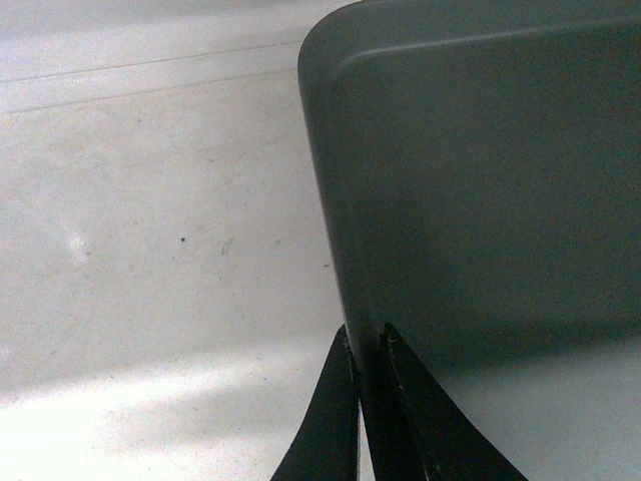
Which sits closer to the camera, point (324,92) or point (96,245), in this frame? Reply in plain English.
Should be point (324,92).
Estimate how far from the lens point (401,207) is. Give it in mm. Reply in plain English.
The depth is 124 mm.
Please estimate how far point (324,92) lies from point (401,207). Give it in mm. Reply in plain English.
Close to 57 mm.
